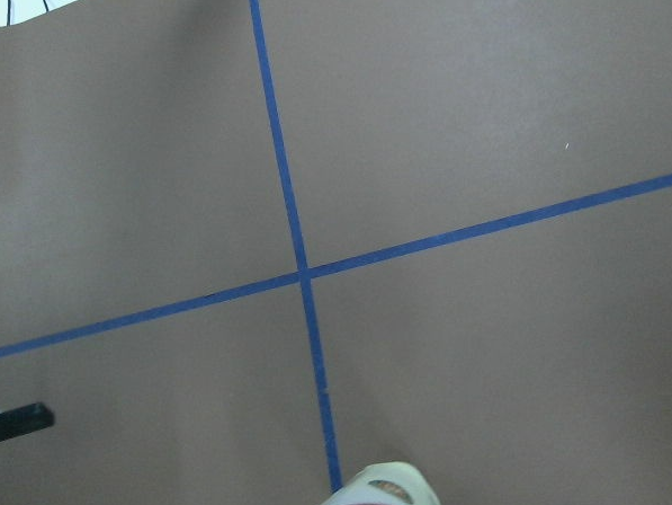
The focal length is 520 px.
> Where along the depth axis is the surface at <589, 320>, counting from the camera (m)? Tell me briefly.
The depth at the surface at <589, 320> is 0.426m.
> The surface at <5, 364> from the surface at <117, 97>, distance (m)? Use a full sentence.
The distance from the surface at <5, 364> to the surface at <117, 97> is 0.297m.
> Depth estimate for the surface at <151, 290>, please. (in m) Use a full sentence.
Looking through the camera, the surface at <151, 290> is about 0.502m away.
